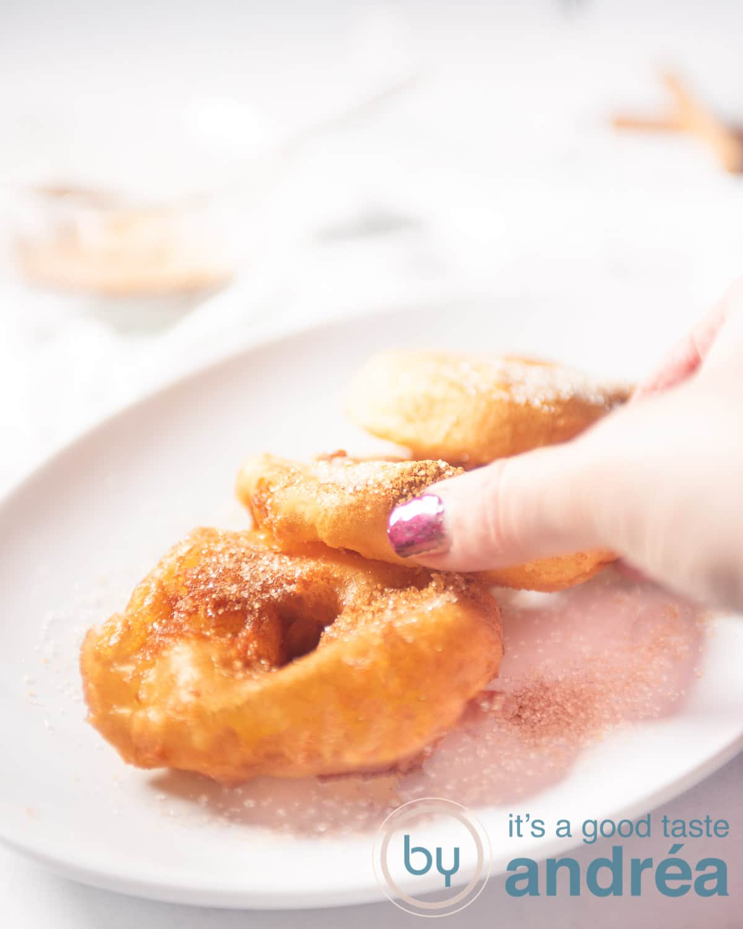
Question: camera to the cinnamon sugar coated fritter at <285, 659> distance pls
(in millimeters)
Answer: About 295 mm.

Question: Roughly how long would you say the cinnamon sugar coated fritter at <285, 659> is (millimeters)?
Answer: 82 mm.

